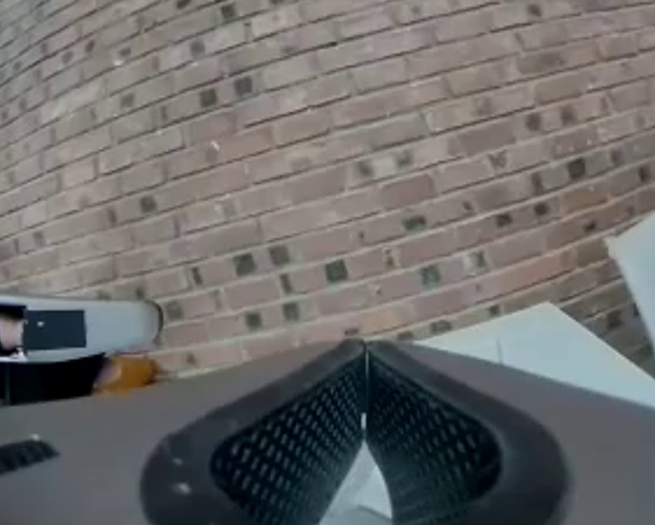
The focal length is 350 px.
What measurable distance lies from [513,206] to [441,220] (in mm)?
152

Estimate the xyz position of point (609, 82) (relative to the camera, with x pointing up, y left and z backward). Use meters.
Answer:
(0.359, -0.614, -0.554)

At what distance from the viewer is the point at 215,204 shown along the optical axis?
28.12 inches

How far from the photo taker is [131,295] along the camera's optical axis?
2.587ft

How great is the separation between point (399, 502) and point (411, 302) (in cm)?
62.6

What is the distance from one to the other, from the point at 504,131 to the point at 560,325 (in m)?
0.381

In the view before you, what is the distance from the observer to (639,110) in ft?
1.827

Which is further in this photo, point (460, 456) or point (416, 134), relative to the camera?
point (416, 134)

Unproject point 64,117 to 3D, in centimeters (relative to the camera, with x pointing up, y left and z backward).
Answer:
(31.9, 66.4, -72.2)

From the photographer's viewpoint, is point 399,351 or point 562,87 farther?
point 562,87

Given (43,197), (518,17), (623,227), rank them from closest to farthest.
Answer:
(518,17) → (623,227) → (43,197)

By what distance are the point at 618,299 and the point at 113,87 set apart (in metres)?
1.255

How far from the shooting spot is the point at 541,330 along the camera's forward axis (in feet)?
1.816

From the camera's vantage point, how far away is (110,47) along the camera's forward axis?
67.0 centimetres

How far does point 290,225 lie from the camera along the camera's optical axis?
704 millimetres

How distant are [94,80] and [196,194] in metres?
0.399

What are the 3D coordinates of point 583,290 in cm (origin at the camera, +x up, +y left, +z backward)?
(-8.5, -54.5, -66.1)

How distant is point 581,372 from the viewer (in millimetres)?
409

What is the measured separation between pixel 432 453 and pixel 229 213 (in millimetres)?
686

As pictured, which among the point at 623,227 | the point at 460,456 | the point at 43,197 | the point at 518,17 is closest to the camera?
the point at 460,456

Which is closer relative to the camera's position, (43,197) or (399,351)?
(399,351)

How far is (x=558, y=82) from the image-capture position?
0.572 meters

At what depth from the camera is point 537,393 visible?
0.253ft
